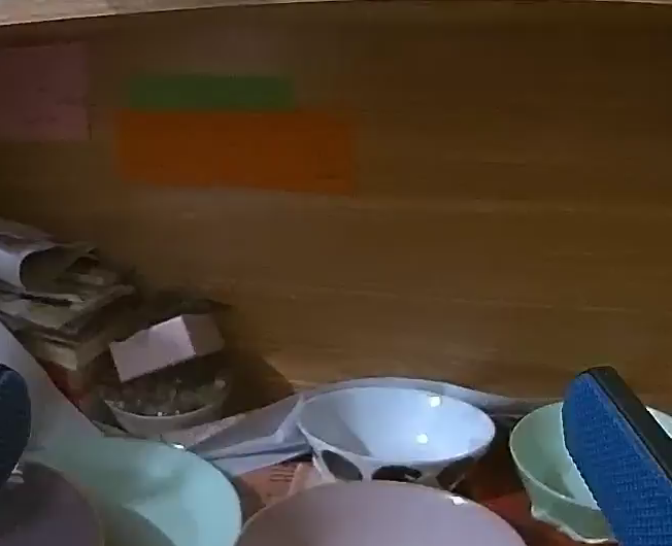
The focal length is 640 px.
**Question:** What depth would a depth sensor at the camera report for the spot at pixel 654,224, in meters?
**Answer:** 0.435 m

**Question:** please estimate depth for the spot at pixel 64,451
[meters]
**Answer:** 0.436 m

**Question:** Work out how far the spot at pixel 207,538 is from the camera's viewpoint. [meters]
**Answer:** 0.371 m

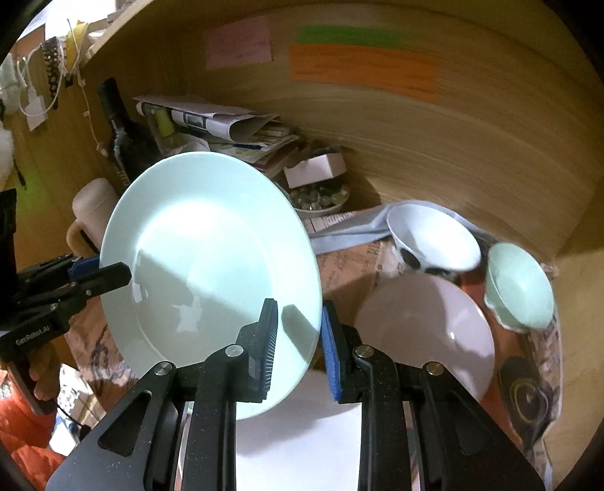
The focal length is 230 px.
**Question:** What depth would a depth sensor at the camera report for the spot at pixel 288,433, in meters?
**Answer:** 0.159 m

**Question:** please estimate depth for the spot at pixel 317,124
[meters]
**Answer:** 0.315 m

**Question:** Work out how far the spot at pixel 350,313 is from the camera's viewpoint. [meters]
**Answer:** 0.250 m

